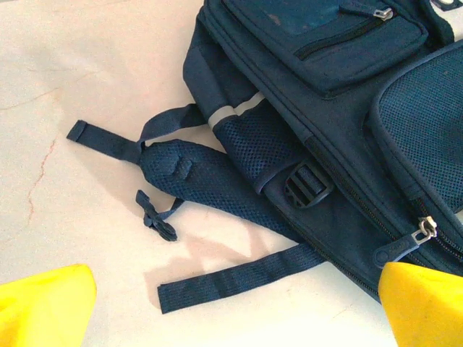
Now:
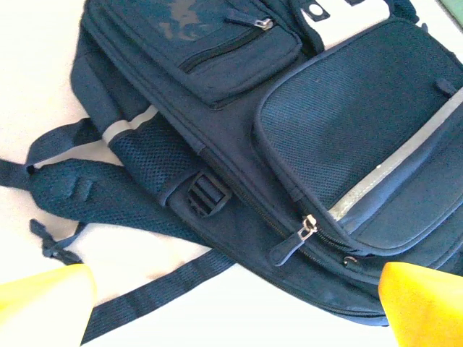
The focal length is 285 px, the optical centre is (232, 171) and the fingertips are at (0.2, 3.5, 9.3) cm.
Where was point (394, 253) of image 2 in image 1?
out of view
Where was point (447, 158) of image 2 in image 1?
out of view
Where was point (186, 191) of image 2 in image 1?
[284, 180]
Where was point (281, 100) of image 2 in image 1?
[403, 90]
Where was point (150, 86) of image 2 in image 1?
[261, 73]
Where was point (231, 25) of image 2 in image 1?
[349, 15]
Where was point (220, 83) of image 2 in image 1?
[336, 71]
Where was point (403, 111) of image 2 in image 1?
out of view
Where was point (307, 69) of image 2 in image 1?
[433, 60]
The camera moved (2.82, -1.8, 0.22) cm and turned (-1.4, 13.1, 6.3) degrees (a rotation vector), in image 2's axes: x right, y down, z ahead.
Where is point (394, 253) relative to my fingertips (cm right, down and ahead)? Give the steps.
Match in image 1: out of view, so can't triangulate
Depth: about 19.8 cm
Right of the camera = (x - centre x) * depth / focal length = (394 - 232) * 19.8 / 285 = 11.3 cm
Down from the camera = (y - centre y) * depth / focal length = (253 - 171) * 19.8 / 285 = 5.7 cm
Offset = (right, down, depth) - fingertips = (11.3, 5.7, 19.8) - (0.2, 3.5, 9.3) = (11.1, 2.2, 10.5) cm
Between the fingers? no
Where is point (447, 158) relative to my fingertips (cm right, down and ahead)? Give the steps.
Match in image 1: out of view, so can't triangulate
Depth: about 23.1 cm
Right of the camera: about 17.7 cm
Down from the camera: about -1.1 cm
Offset = (right, down, depth) - fingertips = (17.7, -1.1, 23.1) - (0.2, 3.5, 9.3) = (17.5, -4.6, 13.8) cm
Between the fingers? no
